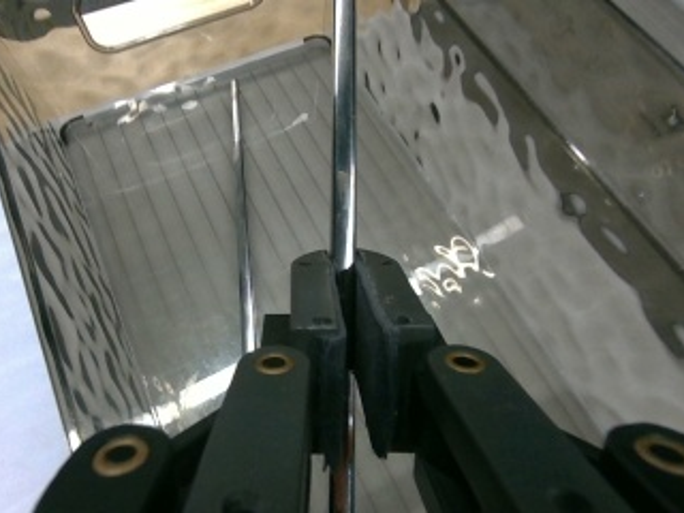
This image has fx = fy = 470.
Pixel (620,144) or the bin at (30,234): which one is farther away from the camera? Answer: Pixel (620,144)
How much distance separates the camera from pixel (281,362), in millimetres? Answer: 71 mm
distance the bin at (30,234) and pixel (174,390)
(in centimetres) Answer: 8.0 cm
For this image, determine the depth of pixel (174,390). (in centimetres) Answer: 17.1 cm
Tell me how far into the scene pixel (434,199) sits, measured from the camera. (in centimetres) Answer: 21.6 cm
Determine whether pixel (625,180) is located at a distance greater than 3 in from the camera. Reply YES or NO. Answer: YES
